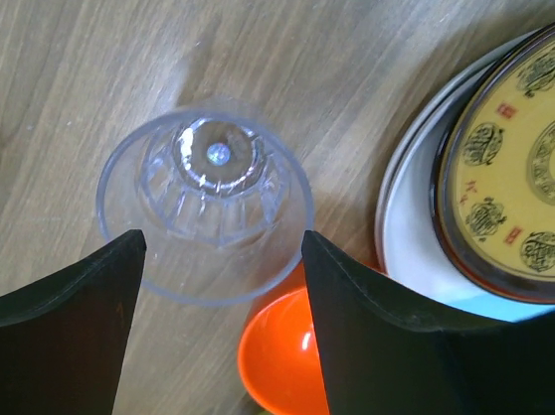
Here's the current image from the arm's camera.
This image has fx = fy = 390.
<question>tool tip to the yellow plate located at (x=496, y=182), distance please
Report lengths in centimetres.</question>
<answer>15.3 centimetres</answer>
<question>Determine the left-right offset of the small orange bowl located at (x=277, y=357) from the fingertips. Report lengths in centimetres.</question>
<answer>right 3.1 centimetres</answer>
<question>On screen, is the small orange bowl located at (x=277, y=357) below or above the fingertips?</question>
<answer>below</answer>
